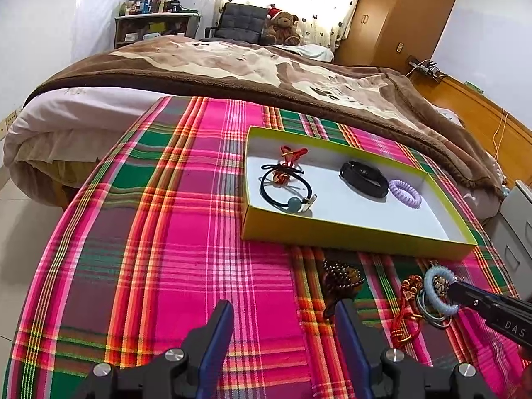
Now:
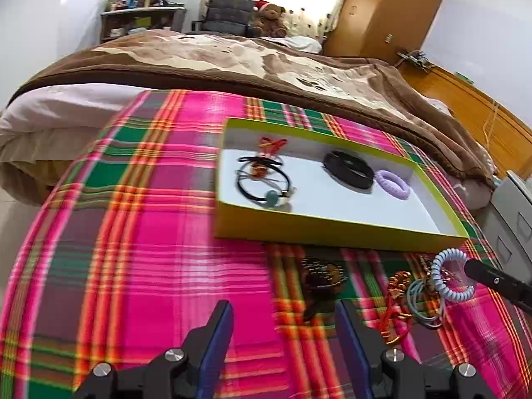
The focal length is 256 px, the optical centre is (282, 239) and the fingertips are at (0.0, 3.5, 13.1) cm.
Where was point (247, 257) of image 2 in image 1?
[272, 258]
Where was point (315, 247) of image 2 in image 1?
[335, 251]
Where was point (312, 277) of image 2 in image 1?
[333, 278]
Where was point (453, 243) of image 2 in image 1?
[462, 250]
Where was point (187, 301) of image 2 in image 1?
[216, 297]
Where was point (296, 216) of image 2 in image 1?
[317, 221]
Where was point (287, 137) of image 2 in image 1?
[306, 146]
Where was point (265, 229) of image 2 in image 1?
[288, 232]
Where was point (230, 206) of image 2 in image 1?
[257, 210]
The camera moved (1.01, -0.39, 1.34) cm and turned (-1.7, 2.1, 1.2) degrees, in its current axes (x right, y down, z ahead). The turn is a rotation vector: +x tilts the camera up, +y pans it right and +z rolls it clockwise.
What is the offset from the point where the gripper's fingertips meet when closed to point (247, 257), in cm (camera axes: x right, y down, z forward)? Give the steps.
Match in image 1: (272, 258)
Lens distortion: small
Corrected for the turn = (272, 258) rotated by (1.7, -2.1, -1.2) degrees = (263, 251)
Disparity in x = 263 − 247 = 16 px
Pixels from centre = 263 − 282 = -19 px
Depth = (focal length × move right − pixels from centre × move ahead) ÷ disparity = (256 × 1.01 − (-19) × 1.34) ÷ 16 = (258.56 − (-25.46)) ÷ 16 = 284.02 ÷ 16 = 17.8 cm
Right of the camera = (x − centre x) × depth ÷ focal length = (247 − 282) × 17.8 ÷ 256 = -2.4 cm
Down from the camera = (y − centre y) × depth ÷ focal length = (257 − 239) × 17.8 ÷ 256 = 1.3 cm
Offset = (right, down, depth) − fingertips = (-2.4, 1.3, 17.8) − (0.0, 3.5, 13.1) = (-2.4, -2.2, 4.7) cm
Between the fingers? no
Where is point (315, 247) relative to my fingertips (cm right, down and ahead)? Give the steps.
Match in image 1: (335, 251)
Lens distortion: small
Corrected for the turn = (335, 251) rotated by (1.7, -2.1, -1.2) degrees = (325, 242)
Disparity in x = 325 − 315 = 10 px
Pixels from centre = 325 − 282 = 43 px
Depth = (focal length × move right − pixels from centre × move ahead) ÷ disparity = (256 × 1.01 − 43 × 1.34) ÷ 10 = (258.56 − 57.62) ÷ 10 = 200.94 ÷ 10 = 20.1 cm
Right of the camera = (x − centre x) × depth ÷ focal length = (315 − 282) × 20.1 ÷ 256 = 2.6 cm
Down from the camera = (y − centre y) × depth ÷ focal length = (247 − 239) × 20.1 ÷ 256 = 0.6 cm
Offset = (right, down, depth) − fingertips = (2.6, 0.6, 20.1) − (0.0, 3.5, 13.1) = (2.6, -2.9, 7.0) cm
Between the fingers? no
